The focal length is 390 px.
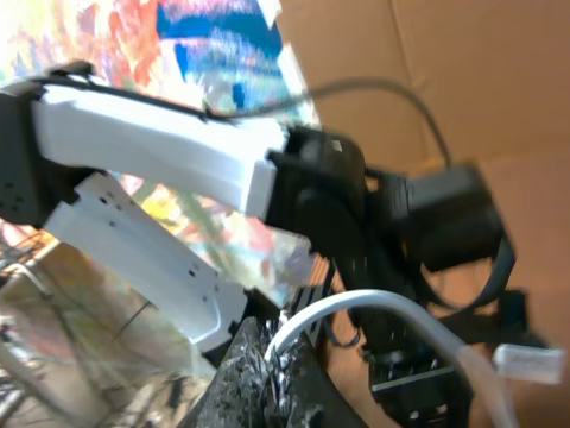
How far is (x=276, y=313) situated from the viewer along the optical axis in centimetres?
42.0

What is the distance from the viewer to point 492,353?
0.292 m

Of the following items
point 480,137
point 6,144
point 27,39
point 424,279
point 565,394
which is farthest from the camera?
point 27,39

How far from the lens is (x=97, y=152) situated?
0.824 ft

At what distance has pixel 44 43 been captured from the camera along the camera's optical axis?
3.248ft

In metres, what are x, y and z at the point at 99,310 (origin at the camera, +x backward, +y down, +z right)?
(-1.543, 0.401, -0.769)

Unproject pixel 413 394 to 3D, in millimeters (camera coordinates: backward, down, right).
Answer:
(-278, 127, 90)

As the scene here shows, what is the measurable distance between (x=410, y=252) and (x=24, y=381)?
1.568 m

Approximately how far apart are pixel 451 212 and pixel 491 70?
0.575 m

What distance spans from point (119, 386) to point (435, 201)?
1818 millimetres

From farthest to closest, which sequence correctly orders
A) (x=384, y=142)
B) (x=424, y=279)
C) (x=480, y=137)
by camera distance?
1. (x=384, y=142)
2. (x=480, y=137)
3. (x=424, y=279)

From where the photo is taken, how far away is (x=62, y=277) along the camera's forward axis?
1386 mm

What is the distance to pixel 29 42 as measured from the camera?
100.4cm

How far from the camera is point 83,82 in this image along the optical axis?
0.812ft

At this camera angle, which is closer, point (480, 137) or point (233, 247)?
point (480, 137)

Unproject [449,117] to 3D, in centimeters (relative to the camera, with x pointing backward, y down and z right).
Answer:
(-77.6, -19.0, 32.2)

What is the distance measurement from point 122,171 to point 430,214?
0.687 ft

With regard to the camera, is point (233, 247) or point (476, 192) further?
point (233, 247)

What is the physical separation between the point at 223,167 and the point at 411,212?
0.127m

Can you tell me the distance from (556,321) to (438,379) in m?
0.268

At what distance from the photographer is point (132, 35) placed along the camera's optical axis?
900mm

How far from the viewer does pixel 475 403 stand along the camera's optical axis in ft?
1.335
